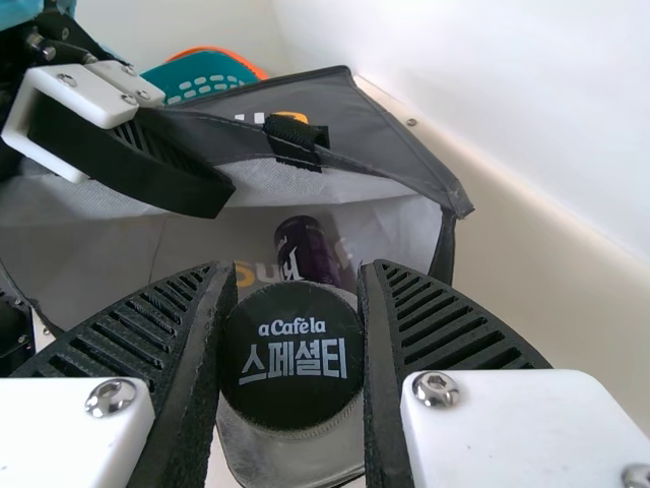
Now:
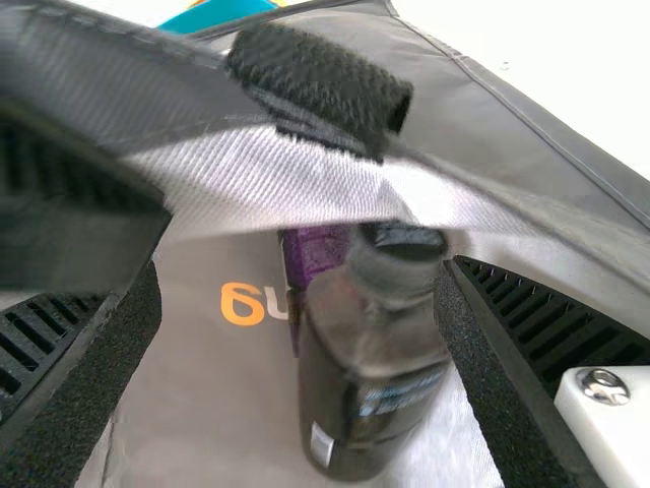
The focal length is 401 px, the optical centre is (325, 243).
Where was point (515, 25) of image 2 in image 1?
[418, 96]
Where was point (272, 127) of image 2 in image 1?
[274, 158]
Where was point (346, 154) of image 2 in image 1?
[306, 170]
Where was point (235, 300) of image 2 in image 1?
hidden
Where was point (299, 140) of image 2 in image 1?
[285, 164]
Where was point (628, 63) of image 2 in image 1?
[482, 127]
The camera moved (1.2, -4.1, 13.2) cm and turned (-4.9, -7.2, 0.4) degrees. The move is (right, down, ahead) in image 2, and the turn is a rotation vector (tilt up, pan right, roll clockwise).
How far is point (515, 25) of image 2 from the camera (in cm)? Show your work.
In image 1: (418, 96)
Lens distortion: small
Without the rotation = (418, 96) rotated by (4.9, 7.2, -0.4) degrees = (476, 48)
Shift in x = 476 - 515 = -39 px
Pixels from centre = 476 - 325 = 151 px
Depth = (focal length * move right - pixels from centre * move ahead) / shift = (401 * 1.2 - 151 * 13.2) / (-39) = (481.2 - 1993.2) / (-39) = -1512 / (-39) = 38.8 cm
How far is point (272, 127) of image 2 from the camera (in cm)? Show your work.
In image 1: (274, 158)
Lens distortion: small
Without the rotation = (274, 158) rotated by (4.9, 7.2, -0.4) degrees = (323, 122)
Shift in x = 323 - 272 = 51 px
Pixels from centre = 323 - 325 = -2 px
Depth = (focal length * move right - pixels from centre * move ahead) / shift = (401 * 1.2 - (-2) * 13.2) / 51 = (481.2 - (-26.4)) / 51 = 507.6 / 51 = 10.0 cm
